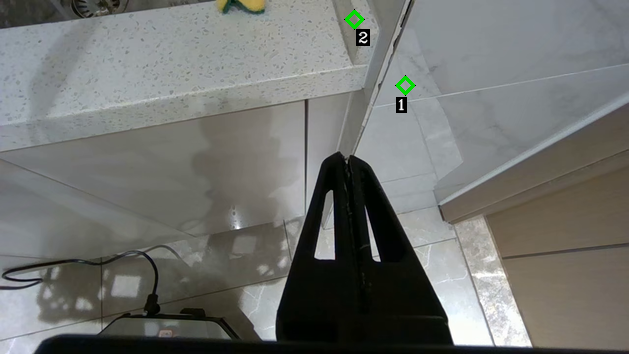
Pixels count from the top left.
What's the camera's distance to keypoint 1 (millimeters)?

roughly 320 mm

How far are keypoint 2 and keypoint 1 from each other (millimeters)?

roughly 94 mm

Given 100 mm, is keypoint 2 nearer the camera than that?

nope

